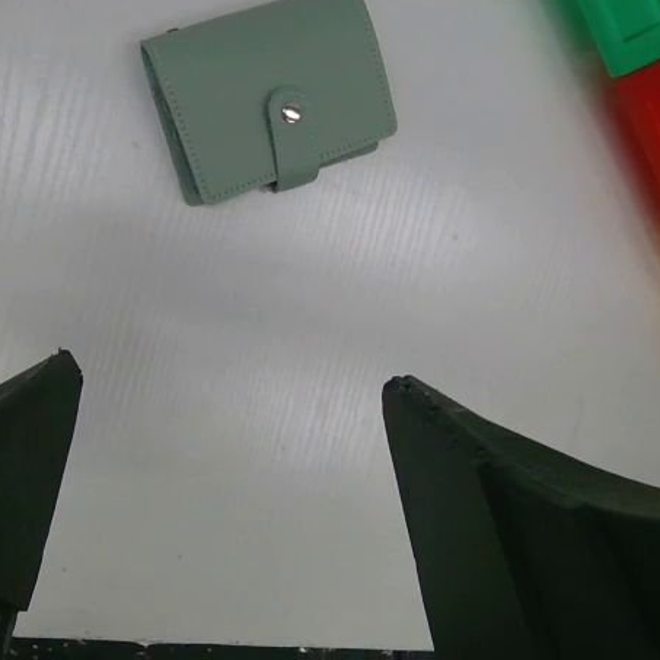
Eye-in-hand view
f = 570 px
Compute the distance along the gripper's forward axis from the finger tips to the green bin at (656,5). ~20.6cm
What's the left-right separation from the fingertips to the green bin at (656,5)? right: 20.0cm
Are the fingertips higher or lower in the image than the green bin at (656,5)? lower
